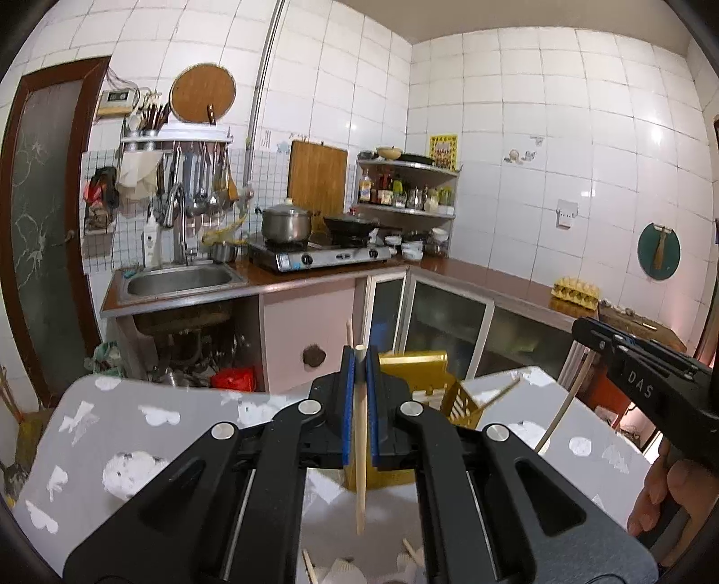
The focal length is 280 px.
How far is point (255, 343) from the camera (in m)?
1.113
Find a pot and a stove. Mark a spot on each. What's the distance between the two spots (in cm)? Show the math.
Pot: at (286, 223), depth ≈ 122.3 cm
Stove: at (318, 252), depth ≈ 125.8 cm
Gap across the image ≈ 19.7 cm
Depth gap = 125.8 - 122.3 = 3.5 cm
Straight-line distance = sqrt(gap across the image^2 + depth gap^2) = sqrt(19.7^2 + 3.5^2) = 20.0 cm
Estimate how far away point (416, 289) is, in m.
1.618
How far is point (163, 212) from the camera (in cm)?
107.4
